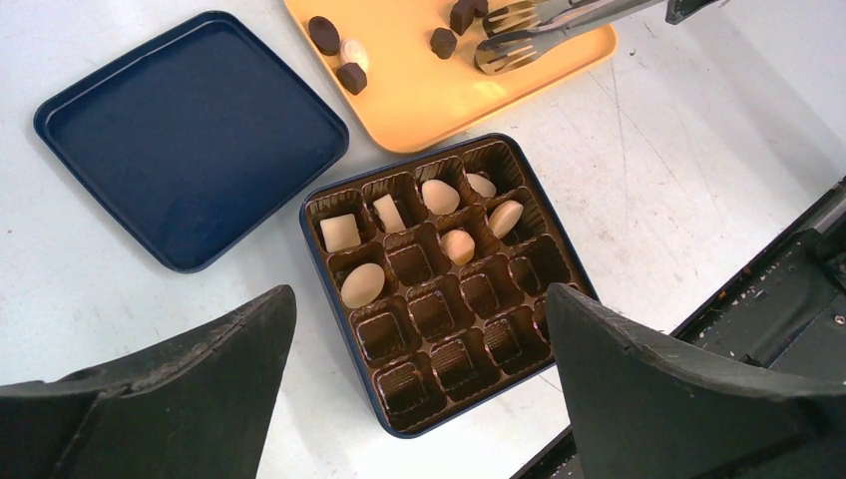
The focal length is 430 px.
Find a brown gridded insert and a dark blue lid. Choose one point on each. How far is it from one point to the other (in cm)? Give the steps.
Brown gridded insert: pixel (450, 336), depth: about 32.4 cm
Dark blue lid: pixel (192, 132), depth: about 36.0 cm
Gap across the image: about 27.2 cm
Depth gap = 36.0 - 32.4 = 3.6 cm
Total distance = sqrt(gap across the image^2 + depth gap^2) = sqrt(27.2^2 + 3.6^2) = 27.4 cm
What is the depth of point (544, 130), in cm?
43.0
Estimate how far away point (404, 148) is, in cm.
39.2
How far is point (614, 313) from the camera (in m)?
0.111
